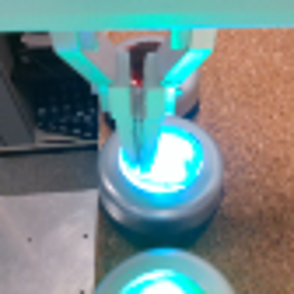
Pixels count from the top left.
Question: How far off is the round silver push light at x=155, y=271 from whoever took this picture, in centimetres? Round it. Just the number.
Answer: 16

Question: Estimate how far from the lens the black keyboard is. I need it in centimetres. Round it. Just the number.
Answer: 185

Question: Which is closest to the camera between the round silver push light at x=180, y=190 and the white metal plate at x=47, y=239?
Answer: round silver push light

